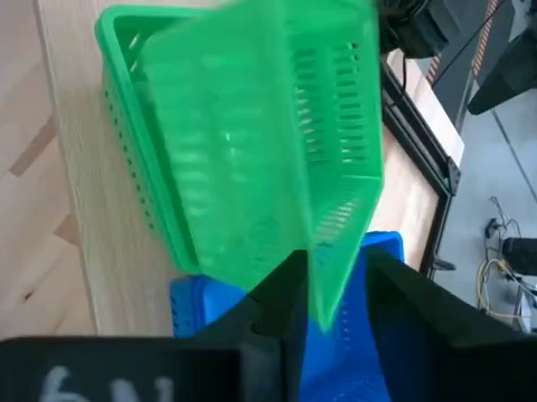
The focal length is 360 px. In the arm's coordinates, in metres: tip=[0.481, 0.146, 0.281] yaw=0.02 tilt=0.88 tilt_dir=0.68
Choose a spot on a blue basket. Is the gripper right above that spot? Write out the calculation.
Blue basket: pixel (340, 363)
Spot straight below the gripper: (82, 255)
Gap right in the picture: about 0.144 m
Gap up in the picture: about -0.082 m
Picture right, in the arm's axes = (cos(yaw), sin(yaw)) = (cos(0.02), sin(0.02)) = (1.000, 0.020)
Picture up, in the arm's axes = (-sin(yaw), cos(yaw)) = (-0.020, 1.000)
Move = gap right * picture right + gap up * picture up = 0.144 * (1.000, 0.020) + (-0.082) * (-0.020, 1.000) = (0.146, -0.079) m
Goal = tip + move = (0.481, 0.146) + (0.146, -0.079) = (0.627, 0.067) m
Distance to move = sqrt(0.146^2 + (-0.079)^2) = 0.166 m
Lined up (within 0.02 m)? 0.166 >= 0.02, so no
